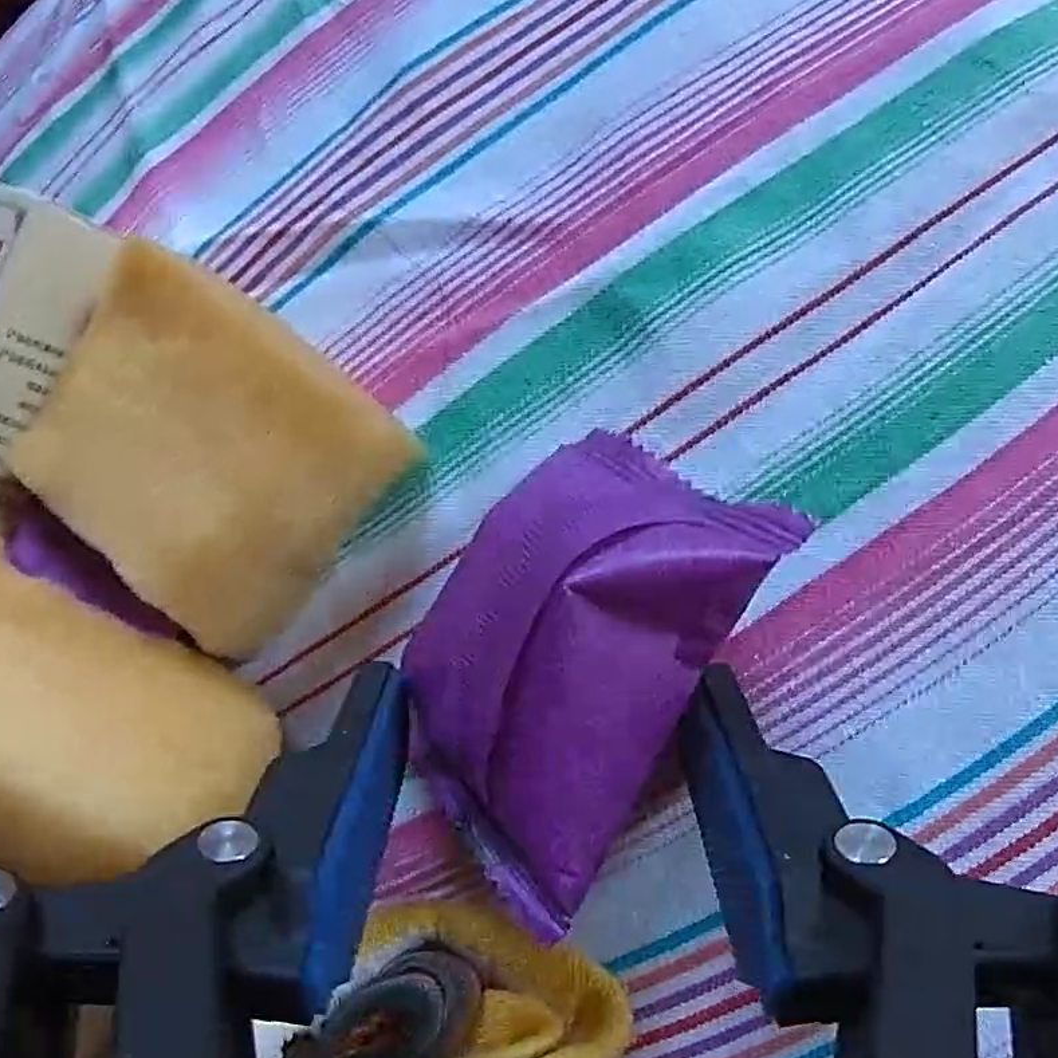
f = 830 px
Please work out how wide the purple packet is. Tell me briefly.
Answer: The purple packet: about 3.9 centimetres.
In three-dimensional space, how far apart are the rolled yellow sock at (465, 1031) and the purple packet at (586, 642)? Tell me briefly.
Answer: Best guess: 6.4 centimetres.
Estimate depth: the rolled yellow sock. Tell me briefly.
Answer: Roughly 10.2 centimetres.
